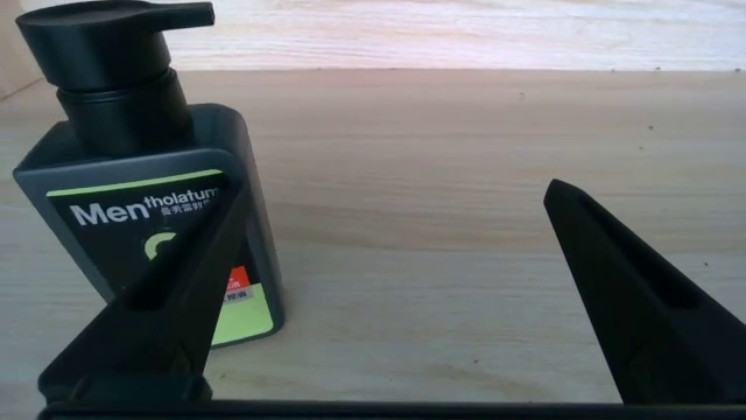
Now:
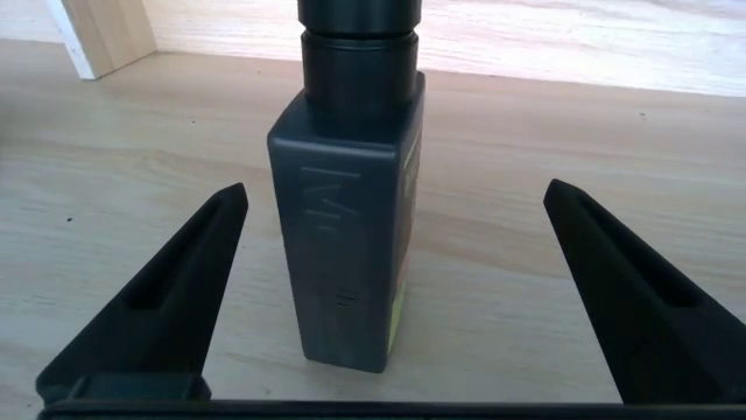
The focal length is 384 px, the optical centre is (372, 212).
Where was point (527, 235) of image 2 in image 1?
[405, 215]
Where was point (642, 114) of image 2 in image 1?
[523, 94]
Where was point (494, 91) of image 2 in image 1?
[392, 84]
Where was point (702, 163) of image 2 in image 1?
[564, 134]
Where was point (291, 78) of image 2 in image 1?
[198, 89]
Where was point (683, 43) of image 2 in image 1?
[552, 27]
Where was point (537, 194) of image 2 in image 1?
[419, 177]
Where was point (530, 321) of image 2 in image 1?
[397, 290]
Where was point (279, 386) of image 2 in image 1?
hidden
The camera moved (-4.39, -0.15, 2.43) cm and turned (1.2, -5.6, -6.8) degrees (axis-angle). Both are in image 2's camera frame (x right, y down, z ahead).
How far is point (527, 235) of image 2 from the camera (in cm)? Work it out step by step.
Match in image 1: (405, 215)
Lens distortion: small
With the camera's turn undone = (405, 215) rotated by (-1.2, 5.6, 6.8) degrees = (442, 229)
Disparity in x = 442 − 527 = -85 px
Pixels from centre = 442 − 372 = 70 px
Depth = (focal length × move right − pixels from centre × move ahead) ÷ disparity = (384 × (-4.39) − 70 × 2.43) ÷ (-85) = (-1685.76 − 170.1) ÷ (-85) = -1855.86 ÷ (-85) = 21.8 cm
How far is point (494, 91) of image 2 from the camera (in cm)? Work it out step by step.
Match in image 1: (392, 84)
Lens distortion: small
With the camera's turn undone = (392, 84) rotated by (-1.2, 5.6, 6.8) degrees = (444, 97)
Disparity in x = 444 − 494 = -50 px
Pixels from centre = 444 − 372 = 72 px
Depth = (focal length × move right − pixels from centre × move ahead) ÷ disparity = (384 × (-4.39) − 72 × 2.43) ÷ (-50) = (-1685.76 − 174.96) ÷ (-50) = -1860.72 ÷ (-50) = 37.2 cm
